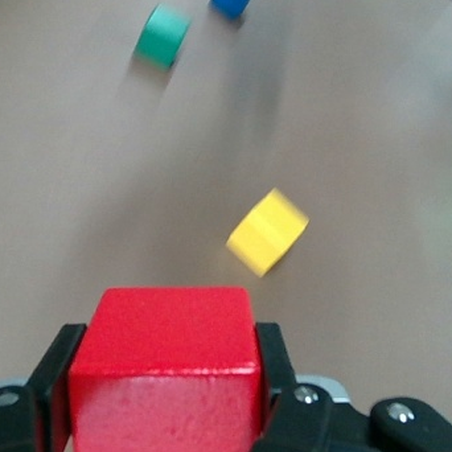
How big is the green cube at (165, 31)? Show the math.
Real size ~ 6.8 cm
Opposite edges: (151, 61), (175, 12)
Size in pixels = sqrt((175 - 151)**2 + (61 - 12)**2) = 55 px
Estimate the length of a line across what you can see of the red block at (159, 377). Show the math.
Real size ~ 4.8 cm
Opposite edges: (69, 377), (261, 377)
Size in pixels = 261 - 69 = 192 px
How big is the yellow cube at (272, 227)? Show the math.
Real size ~ 7.6 cm
Opposite edges: (242, 261), (292, 205)
Size in pixels = sqrt((292 - 242)**2 + (261 - 205)**2) = 75 px
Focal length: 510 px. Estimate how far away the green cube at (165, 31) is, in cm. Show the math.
Depth = focal length * real size / size in pixels = 510 * 6.8 / 55 = 63.1 cm
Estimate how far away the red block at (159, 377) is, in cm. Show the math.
Depth = focal length * real size / size in pixels = 510 * 4.8 / 192 = 12.8 cm
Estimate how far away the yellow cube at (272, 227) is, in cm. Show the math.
Depth = focal length * real size / size in pixels = 510 * 7.6 / 75 = 51.7 cm
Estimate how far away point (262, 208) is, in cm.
50.9
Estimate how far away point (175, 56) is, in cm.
64.6
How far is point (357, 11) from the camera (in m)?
1.104
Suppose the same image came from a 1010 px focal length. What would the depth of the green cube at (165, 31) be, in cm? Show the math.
Depth = focal length * real size / size in pixels = 1010 * 6.8 / 55 = 124.9 cm
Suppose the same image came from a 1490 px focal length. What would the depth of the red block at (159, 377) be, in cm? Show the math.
Depth = focal length * real size / size in pixels = 1490 * 4.8 / 192 = 37.2 cm
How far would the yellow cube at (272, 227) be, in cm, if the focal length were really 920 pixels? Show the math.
Depth = focal length * real size / size in pixels = 920 * 7.6 / 75 = 93.2 cm
